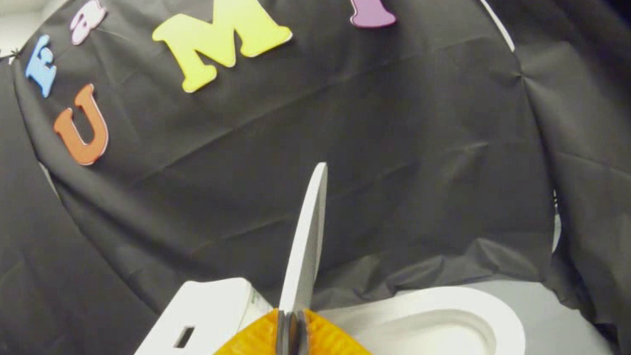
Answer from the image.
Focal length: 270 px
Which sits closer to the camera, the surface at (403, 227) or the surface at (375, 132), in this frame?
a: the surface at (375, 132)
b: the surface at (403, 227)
a
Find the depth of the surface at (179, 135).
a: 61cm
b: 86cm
b
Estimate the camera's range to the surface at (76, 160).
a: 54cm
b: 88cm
b
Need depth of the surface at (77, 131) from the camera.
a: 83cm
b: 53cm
a
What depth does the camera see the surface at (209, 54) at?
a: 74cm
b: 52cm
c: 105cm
a
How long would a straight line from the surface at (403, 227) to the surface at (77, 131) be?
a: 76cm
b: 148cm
b
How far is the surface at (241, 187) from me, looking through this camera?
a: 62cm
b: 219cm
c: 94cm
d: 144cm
c
